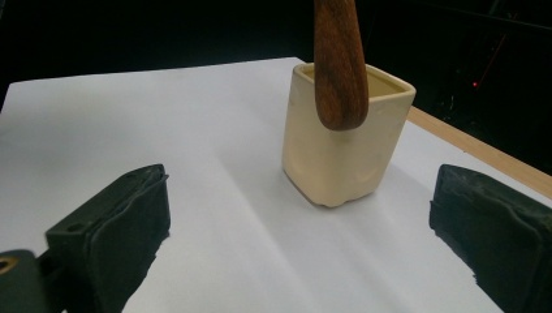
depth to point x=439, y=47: 136.2 centimeters
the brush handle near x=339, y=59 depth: 15.9 centimeters
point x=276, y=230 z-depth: 23.6 centimeters
